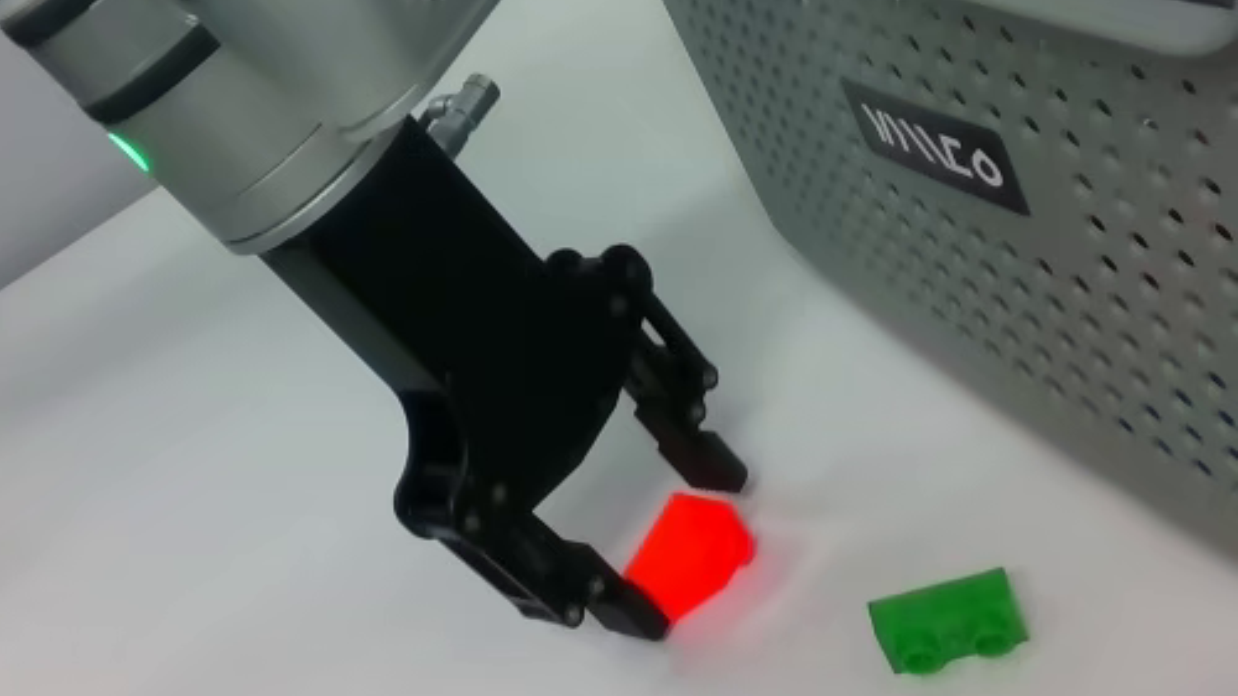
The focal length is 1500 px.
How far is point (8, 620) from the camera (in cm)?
53.5
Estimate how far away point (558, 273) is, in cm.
35.7
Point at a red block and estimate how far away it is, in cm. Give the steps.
Position in the image: (692, 551)
Edges: (644, 592), (734, 507)
Apparent size = sqrt((734 - 644)**2 + (592 - 507)**2) = 124 px
Real size ~ 3.3 cm
Depth = focal length * real size / apparent size = 1500 * 3.3 / 124 = 39.9 cm
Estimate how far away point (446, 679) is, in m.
0.414
